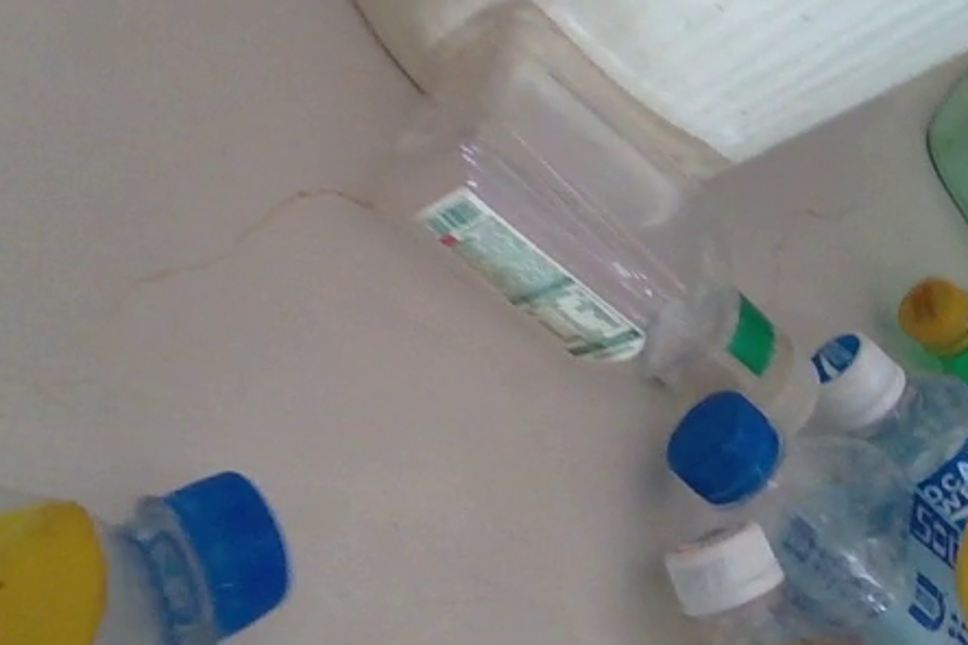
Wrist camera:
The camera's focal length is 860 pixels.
true width of the blue cap located at (722, 445): 31 millimeters
lens-to-blue cap located at (722, 445) distance: 255 millimeters
